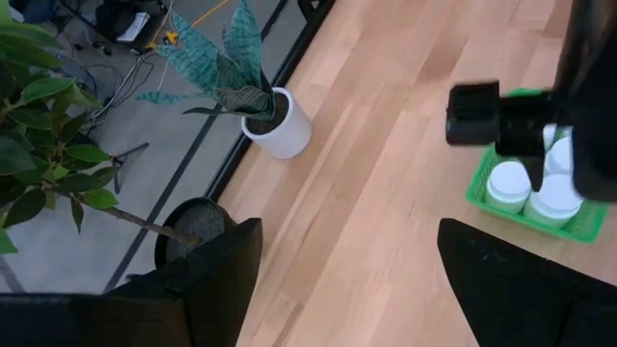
hmm, the bottle located at column 508, row 184... left of my hand or right?
Options: left | right
right
Please say whether the white pot located at column 283, row 143 lies to the right of the robot's hand.
Options: No | Yes
No
Where does the basket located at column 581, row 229 sit, left or right, with respect to the gripper?
Options: right | left
right
How far is the white pot located at column 283, row 143 from me, looking through this camera?
Options: 34.9 inches | 19.3 inches | 10.7 inches | 63.1 inches
19.3 inches
